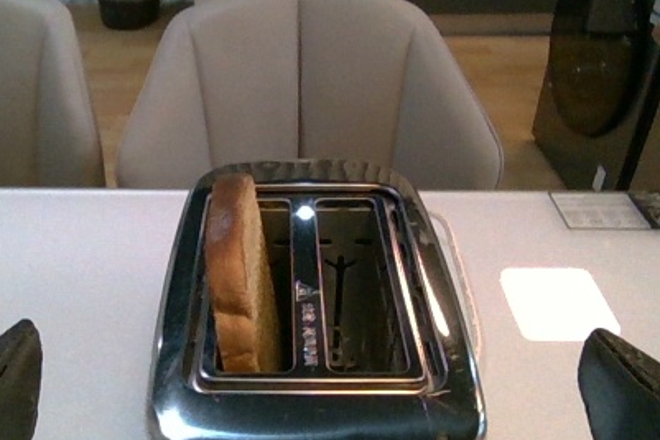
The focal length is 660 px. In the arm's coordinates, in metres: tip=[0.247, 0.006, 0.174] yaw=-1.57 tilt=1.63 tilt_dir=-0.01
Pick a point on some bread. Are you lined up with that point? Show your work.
Bread: pixel (241, 274)
Going straight down, the gripper lands: below the image
Gap right in the image ≈ -0.017 m
Gap up in the image ≈ 0.172 m
Image right, in the arm's axes = (cos(yaw), sin(yaw)) = (cos(-1.57), sin(-1.57)) = (0.001, -1.000)
Image up, in the arm's axes = (-sin(yaw), cos(yaw)) = (1.000, 0.001)
Move = gap right × image right + gap up × image up = -0.017 × (0.001, -1.000) + 0.172 × (1.000, 0.001) = (0.172, 0.017) m
New position = tip + move = (0.247, 0.006) + (0.172, 0.017) = (0.419, 0.023) m
Distance to move = √(0.172² + 0.017²) = 0.173 m
Lined up (within 0.02 m)? 0.173 ≥ 0.02, so no
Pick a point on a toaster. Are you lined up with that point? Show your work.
Toaster: pixel (315, 407)
Going straight down, the gripper lands: below the image
Gap right in the image ≈ 0.014 m
Gap up in the image ≈ 0.126 m
Image right, in the arm's axes = (cos(yaw), sin(yaw)) = (cos(-1.57), sin(-1.57)) = (0.001, -1.000)
Image up, in the arm's axes = (-sin(yaw), cos(yaw)) = (1.000, 0.001)
Move = gap right × image right + gap up × image up = 0.014 × (0.001, -1.000) + 0.126 × (1.000, 0.001) = (0.126, -0.014) m
New position = tip + move = (0.247, 0.006) + (0.126, -0.014) = (0.373, -0.008) m
Distance to move = √(0.126² + (-0.014)²) = 0.127 m
Lined up (within 0.02 m)? 0.127 ≥ 0.02, so no
